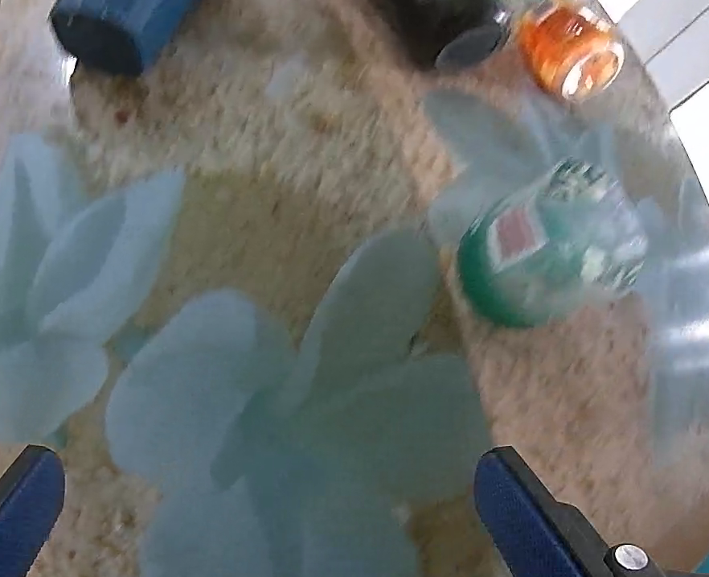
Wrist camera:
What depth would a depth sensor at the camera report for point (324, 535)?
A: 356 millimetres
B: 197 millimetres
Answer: B
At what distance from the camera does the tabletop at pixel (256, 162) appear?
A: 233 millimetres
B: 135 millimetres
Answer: A
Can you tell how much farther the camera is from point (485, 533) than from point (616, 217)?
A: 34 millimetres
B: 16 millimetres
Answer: A
